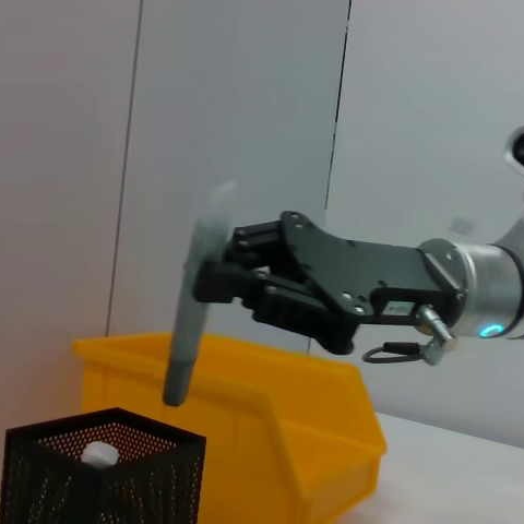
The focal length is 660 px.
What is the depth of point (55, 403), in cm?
56.0
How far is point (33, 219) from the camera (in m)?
0.518
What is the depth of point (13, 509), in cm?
32.8
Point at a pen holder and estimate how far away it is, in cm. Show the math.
Location: (99, 480)
Opposite edges: (3, 466), (203, 466)
Apparent span = 203 − 3 = 200 px
Actual span ≈ 9.7 cm
Depth = focal length × actual span / apparent span = 660 × 9.7 / 200 = 32.0 cm
